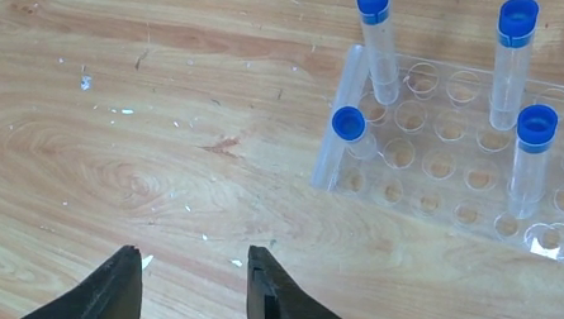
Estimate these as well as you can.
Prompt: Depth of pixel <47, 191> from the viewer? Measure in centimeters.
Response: 37.0 cm

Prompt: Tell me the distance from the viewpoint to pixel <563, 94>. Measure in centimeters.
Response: 28.4 cm

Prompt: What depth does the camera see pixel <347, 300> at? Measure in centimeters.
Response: 30.3 cm

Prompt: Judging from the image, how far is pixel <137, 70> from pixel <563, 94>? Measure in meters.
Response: 0.245 m

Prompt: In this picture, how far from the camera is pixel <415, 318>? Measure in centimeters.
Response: 29.3 cm

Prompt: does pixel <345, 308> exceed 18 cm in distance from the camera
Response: yes

